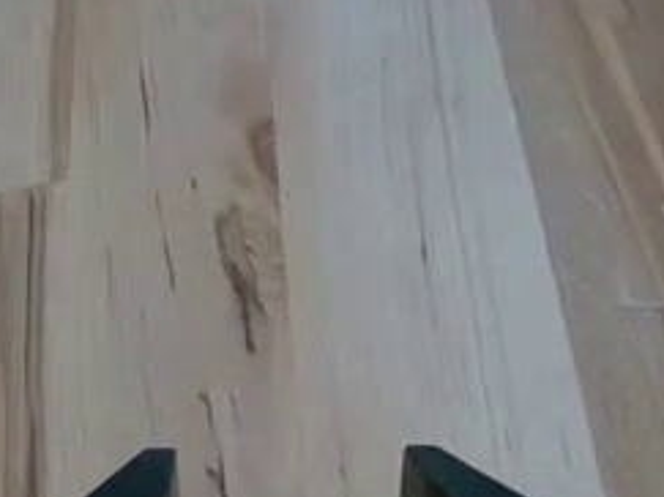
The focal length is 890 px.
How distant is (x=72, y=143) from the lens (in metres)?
0.184

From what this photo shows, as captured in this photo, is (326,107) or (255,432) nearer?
(255,432)

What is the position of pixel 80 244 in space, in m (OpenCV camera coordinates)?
(-0.049, -0.001, 0.170)

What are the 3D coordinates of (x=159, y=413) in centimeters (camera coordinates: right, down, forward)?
(-3.0, 2.8, 14.8)

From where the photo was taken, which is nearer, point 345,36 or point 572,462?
point 572,462

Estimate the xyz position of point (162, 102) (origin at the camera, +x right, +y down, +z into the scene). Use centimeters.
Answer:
(-3.6, -3.0, 18.5)

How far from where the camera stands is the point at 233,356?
0.151 metres

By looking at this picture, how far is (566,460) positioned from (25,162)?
4.78 inches

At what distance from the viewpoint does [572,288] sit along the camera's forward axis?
0.148 meters

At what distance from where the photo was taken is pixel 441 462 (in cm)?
10.2

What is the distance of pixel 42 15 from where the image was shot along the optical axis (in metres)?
0.206

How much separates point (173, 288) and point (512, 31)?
80 millimetres

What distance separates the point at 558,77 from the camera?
0.557 ft

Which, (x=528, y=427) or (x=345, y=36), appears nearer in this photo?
(x=528, y=427)

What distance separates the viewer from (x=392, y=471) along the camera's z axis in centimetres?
13.7

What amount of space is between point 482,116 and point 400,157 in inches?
0.65

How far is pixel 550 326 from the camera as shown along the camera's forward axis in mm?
145

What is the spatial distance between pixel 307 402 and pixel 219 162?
5.4cm

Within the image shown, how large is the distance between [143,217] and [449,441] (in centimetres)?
7.3

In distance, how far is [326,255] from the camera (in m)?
0.159

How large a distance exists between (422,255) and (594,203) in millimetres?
29
